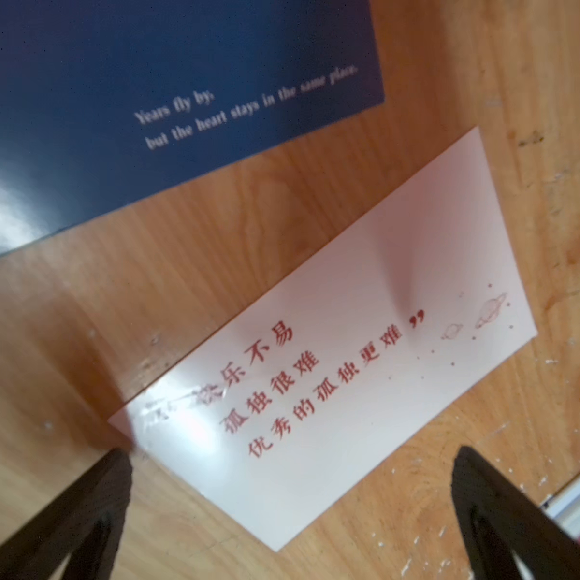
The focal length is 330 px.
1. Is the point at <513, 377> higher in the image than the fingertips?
Yes.
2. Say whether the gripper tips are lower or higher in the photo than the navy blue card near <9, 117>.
In the photo, the gripper tips appear lower than the navy blue card near <9, 117>.
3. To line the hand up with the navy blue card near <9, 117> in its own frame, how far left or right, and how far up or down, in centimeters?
The gripper should go 5.9 centimeters left and 8.6 centimeters up.
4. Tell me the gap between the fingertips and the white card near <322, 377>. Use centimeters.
Around 2.9 centimeters, I'd say.
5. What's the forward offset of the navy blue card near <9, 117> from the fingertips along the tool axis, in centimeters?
Around 1.3 centimeters to go.
